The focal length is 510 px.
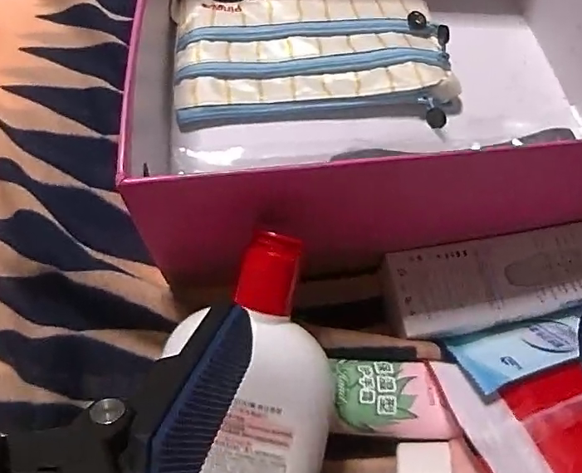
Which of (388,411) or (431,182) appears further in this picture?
(388,411)

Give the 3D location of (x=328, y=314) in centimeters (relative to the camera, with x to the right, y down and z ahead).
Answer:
(1.9, 4.1, 26.6)

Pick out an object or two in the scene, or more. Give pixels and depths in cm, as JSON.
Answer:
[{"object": "red cap", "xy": [268, 275], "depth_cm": 19.2}, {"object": "red packet", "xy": [568, 425], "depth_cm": 19.0}, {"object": "green-printed pink tube", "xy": [388, 395], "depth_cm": 22.3}, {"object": "cream pouch", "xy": [313, 59], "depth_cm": 31.8}, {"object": "white leaflet box", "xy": [505, 280], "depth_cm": 25.1}, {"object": "pink box", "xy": [414, 202], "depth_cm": 21.1}]

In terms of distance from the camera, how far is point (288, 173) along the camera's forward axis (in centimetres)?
17.9

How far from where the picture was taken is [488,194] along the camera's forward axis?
0.216 m

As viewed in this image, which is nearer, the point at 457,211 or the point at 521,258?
the point at 457,211

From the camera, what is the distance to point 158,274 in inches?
10.66

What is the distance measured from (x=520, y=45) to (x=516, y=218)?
0.636 feet

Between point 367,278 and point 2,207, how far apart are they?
22.1cm

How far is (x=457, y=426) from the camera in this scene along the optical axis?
0.717ft

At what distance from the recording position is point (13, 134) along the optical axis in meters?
0.306

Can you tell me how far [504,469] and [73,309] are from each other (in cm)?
21.9

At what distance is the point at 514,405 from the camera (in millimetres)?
208

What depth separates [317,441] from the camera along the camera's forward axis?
0.192m

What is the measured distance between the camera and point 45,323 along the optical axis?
251 millimetres

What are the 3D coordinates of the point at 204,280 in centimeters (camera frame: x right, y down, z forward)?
(-4.5, 2.3, 26.2)

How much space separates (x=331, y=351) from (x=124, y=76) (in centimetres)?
22.6

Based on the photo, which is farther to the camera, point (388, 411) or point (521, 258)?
point (521, 258)
